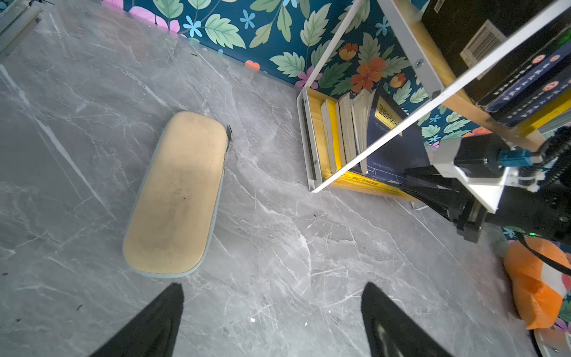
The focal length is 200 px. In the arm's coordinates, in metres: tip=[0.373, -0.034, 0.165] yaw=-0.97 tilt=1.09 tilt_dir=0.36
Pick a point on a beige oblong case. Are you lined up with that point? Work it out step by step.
Beige oblong case: at (173, 216)
Going straight down, the gripper lands at: (211, 308)
Gap right in the image ≈ -0.056 m
Gap up in the image ≈ 0.067 m
Image right, in the arm's axes = (cos(yaw), sin(yaw)) = (cos(-0.97), sin(-0.97)) = (0.565, -0.825)
Image up, in the arm's axes = (-sin(yaw), cos(yaw)) = (0.825, 0.565)
Move = gap right * image right + gap up * image up = -0.056 * (0.565, -0.825) + 0.067 * (0.825, 0.565) = (0.024, 0.084) m
Goal = tip + move = (0.373, -0.034) + (0.024, 0.084) = (0.397, 0.050) m
Distance to move = sqrt(0.024^2 + 0.084^2) = 0.087 m
Lined up (within 0.02 m)? 0.087 >= 0.02, so no
